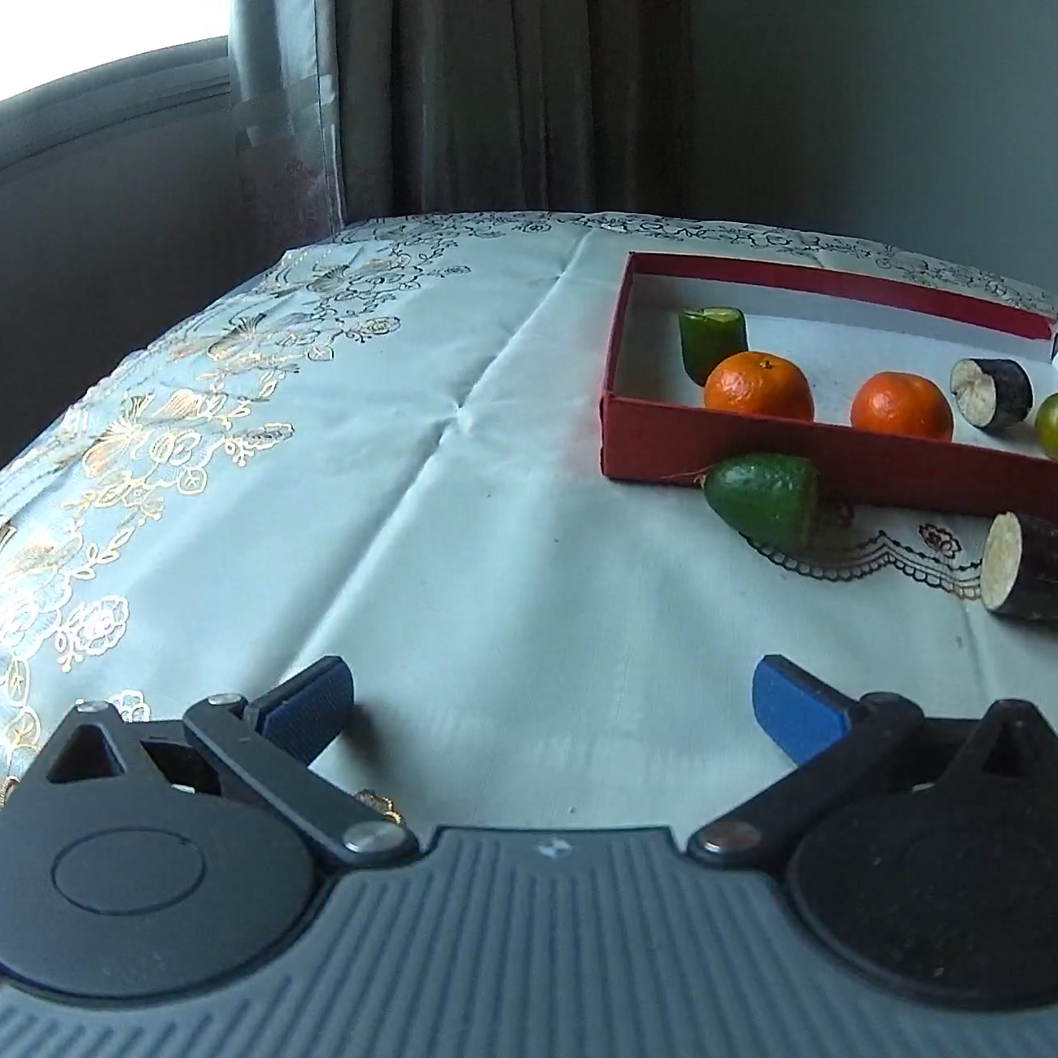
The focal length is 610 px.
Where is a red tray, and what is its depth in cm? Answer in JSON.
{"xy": [844, 325], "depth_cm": 33.3}
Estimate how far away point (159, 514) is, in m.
0.213
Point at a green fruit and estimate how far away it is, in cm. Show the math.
Position in the image: (767, 494)
Opposite edges: (753, 541), (766, 453)
Size in pixels = √((766 − 753)² + (541 − 453)²) = 89 px
True size ≈ 2.9 cm
Depth = focal length × true size / size in pixels = 610 × 2.9 / 89 = 19.9 cm
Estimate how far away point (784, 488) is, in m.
0.179
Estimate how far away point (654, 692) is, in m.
0.152
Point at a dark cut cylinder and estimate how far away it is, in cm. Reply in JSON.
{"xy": [1038, 567], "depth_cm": 14.2}
